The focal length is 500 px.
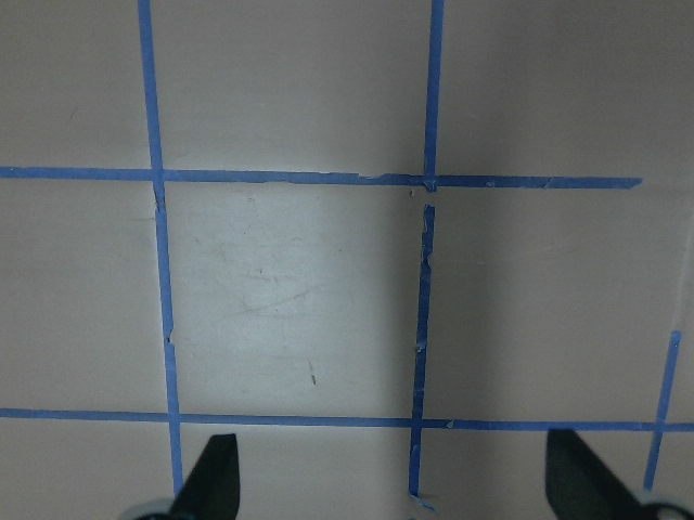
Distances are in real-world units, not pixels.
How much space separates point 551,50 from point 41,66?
1.404 ft

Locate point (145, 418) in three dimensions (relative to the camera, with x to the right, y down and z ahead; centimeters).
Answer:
(-20.4, 15.7, 50.3)

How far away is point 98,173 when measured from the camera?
0.445 meters

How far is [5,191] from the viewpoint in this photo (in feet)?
1.473

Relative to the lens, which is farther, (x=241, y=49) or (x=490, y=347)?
(x=490, y=347)

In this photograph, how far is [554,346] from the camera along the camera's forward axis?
0.480m

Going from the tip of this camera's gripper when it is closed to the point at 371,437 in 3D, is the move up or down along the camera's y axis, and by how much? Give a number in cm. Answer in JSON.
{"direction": "down", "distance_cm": 11.9}

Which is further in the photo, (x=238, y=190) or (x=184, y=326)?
(x=184, y=326)

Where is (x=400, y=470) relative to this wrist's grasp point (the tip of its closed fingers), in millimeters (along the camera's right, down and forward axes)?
(39, 156, 354)

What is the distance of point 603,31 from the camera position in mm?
413

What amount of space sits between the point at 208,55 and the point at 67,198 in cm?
18.0

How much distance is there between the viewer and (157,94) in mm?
428

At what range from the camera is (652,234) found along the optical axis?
1.487 feet

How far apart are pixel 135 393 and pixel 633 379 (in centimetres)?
48.8

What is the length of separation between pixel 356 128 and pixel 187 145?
14.8 cm

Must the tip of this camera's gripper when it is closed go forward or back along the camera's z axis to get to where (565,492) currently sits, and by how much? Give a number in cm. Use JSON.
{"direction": "back", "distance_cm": 2.8}

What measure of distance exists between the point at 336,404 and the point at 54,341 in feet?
0.914

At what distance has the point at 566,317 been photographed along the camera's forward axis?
0.473 m

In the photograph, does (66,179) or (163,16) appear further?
(66,179)

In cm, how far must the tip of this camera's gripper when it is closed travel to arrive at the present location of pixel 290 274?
31.6

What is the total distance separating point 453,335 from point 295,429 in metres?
0.184

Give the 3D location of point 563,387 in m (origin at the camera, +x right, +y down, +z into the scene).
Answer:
(0.208, 0.122, 0.490)

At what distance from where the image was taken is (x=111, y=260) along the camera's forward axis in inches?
18.25

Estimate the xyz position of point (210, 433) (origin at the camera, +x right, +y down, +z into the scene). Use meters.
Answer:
(-0.140, 0.173, 0.506)

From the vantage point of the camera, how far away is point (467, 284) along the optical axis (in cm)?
46.6
